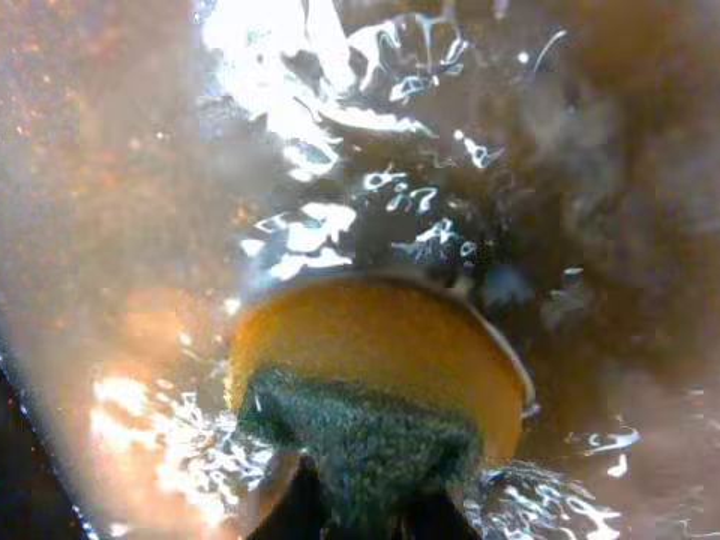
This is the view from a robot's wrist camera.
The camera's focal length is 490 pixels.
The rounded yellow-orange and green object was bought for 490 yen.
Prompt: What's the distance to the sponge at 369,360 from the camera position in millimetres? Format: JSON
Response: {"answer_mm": 76}

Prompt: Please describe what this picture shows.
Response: This is a blurry close-up of a wet, shiny, brownish surface covered in bright reflections. A rounded object in two colours, perhaps a sponge, is against it near the bottom of the view. A dark area shows at the lower left corner.

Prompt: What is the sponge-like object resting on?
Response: A wet, shiny surface

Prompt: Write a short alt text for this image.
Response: Blurry close-up of a yellow-orange and green object against a wet, glossy surface.

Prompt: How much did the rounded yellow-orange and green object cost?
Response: 490 yen

